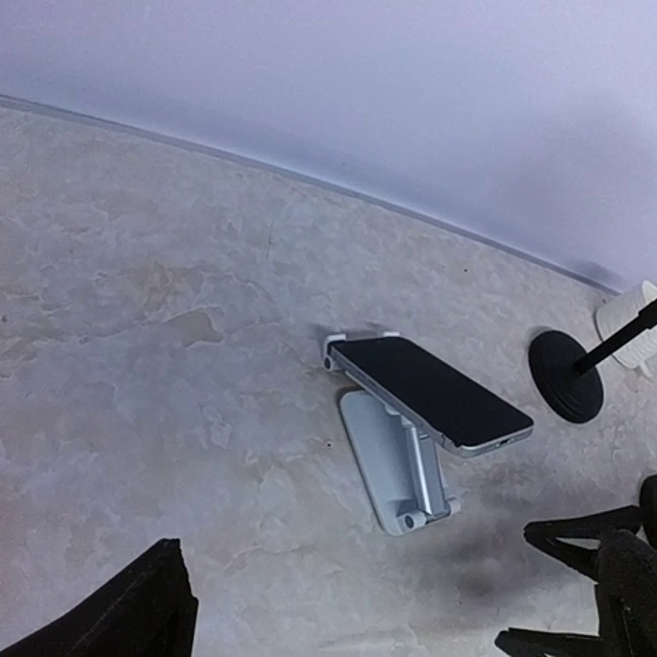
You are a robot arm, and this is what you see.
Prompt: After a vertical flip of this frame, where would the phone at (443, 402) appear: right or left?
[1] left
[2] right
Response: 2

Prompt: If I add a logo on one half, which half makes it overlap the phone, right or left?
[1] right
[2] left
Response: 1

